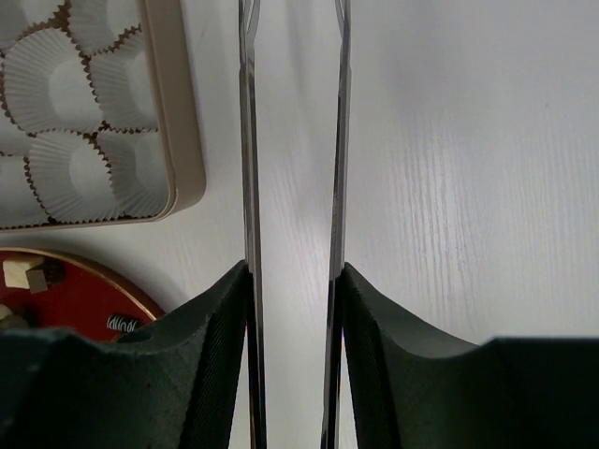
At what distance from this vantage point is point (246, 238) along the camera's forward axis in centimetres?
29.1

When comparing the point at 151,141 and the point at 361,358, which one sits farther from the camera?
the point at 151,141

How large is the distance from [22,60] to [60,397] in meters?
0.314

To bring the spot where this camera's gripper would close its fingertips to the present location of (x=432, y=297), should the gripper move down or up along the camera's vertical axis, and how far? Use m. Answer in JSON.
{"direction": "down", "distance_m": 0.041}

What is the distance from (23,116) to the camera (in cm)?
26.4

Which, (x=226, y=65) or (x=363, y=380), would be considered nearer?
(x=363, y=380)

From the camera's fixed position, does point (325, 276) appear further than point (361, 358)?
Yes

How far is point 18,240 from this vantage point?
315mm

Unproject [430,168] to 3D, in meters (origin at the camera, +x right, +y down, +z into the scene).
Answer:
(0.095, -0.040, 0.268)

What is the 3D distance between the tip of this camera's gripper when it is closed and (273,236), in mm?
144

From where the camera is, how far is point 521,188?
264 millimetres

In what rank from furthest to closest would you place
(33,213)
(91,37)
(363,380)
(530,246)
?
(33,213)
(530,246)
(91,37)
(363,380)

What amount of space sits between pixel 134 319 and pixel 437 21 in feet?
1.083

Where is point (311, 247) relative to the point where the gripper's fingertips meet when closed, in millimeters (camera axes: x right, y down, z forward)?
(11, 0, 141)

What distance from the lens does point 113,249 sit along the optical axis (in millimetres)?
309

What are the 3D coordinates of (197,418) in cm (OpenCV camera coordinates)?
(-2.0, 3.7, 7.0)

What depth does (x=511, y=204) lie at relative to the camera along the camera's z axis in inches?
10.54

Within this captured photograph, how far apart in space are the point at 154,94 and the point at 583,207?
304 mm

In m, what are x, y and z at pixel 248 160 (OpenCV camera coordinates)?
(-0.040, -0.049, 0.280)

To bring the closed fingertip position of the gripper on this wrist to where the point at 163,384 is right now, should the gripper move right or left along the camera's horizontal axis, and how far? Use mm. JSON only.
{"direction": "left", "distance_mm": 17}

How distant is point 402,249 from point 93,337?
281 millimetres

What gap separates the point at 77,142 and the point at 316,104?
0.599ft

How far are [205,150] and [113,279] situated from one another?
12.8 cm

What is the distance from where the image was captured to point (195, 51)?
0.267 meters

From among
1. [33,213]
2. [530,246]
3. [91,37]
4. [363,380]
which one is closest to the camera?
[363,380]

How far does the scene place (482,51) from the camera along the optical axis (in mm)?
248

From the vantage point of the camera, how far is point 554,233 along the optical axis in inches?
10.58
